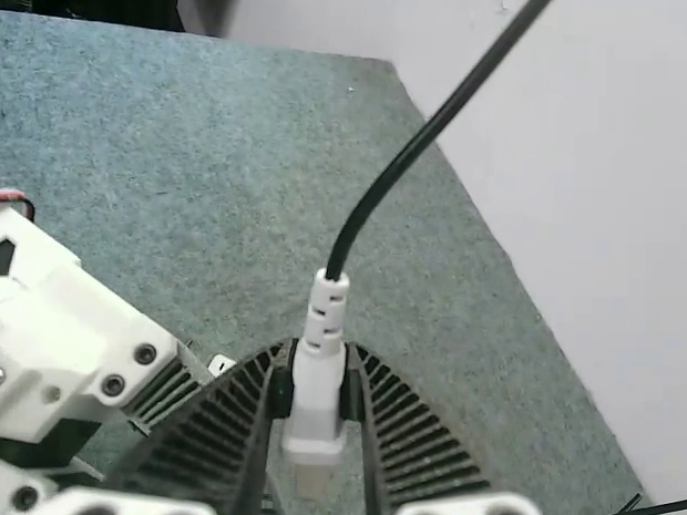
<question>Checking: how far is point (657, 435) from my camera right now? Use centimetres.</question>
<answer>The depth is 49.0 centimetres.</answer>
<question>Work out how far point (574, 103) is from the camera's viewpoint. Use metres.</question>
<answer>The camera is 0.536 metres from point (574, 103).</answer>
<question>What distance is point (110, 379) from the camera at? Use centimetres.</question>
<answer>The camera is 13.2 centimetres from point (110, 379).</answer>
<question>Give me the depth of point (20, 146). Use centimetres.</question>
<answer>I'd estimate 45.7 centimetres.</answer>
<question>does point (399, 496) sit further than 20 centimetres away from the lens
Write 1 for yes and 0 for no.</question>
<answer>0</answer>
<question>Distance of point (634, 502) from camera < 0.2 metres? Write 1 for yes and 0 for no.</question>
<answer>0</answer>
